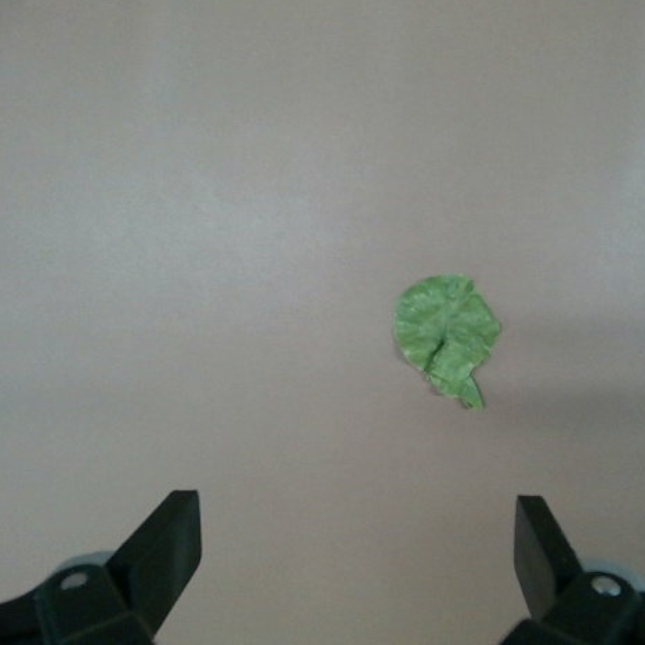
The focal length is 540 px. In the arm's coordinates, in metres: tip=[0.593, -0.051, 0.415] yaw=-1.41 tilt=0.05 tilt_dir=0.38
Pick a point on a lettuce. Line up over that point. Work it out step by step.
Lettuce: at (446, 333)
Spot straight below the gripper: (387, 360)
Offset right in the image ≈ 0.063 m
Offset up in the image ≈ 0.028 m
Image right, in the arm's axes = (cos(yaw), sin(yaw)) = (cos(-1.41), sin(-1.41)) = (0.160, -0.987)
Image up, in the arm's axes = (-sin(yaw), cos(yaw)) = (0.987, 0.160)
Move = offset right × image right + offset up × image up = 0.063 × (0.160, -0.987) + 0.028 × (0.987, 0.160) = (0.038, -0.058) m
Goal = tip + move = (0.593, -0.051) + (0.038, -0.058) = (0.631, -0.109) m
Distance to move = √(0.038² + (-0.058)²) = 0.069 m
Lined up already (within 0.02 m)? 0.069 ≥ 0.02, so no
